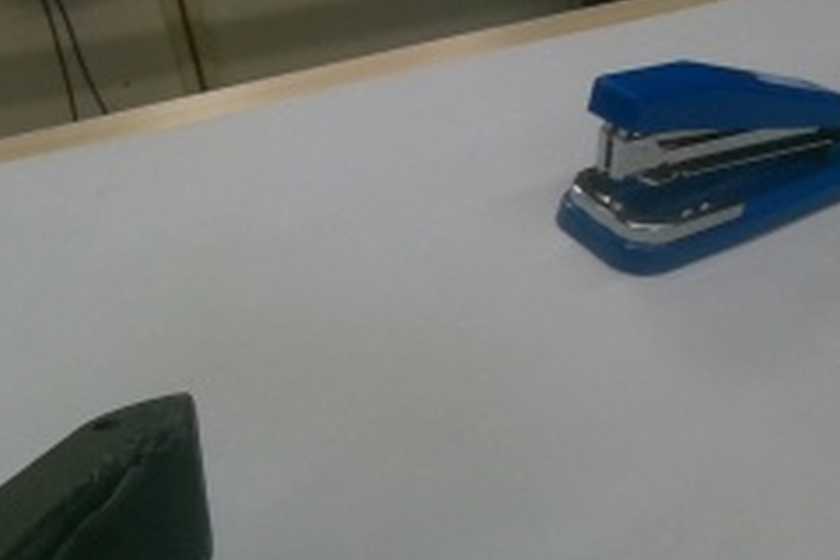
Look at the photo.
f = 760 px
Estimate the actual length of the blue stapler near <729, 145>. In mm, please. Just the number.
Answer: 113
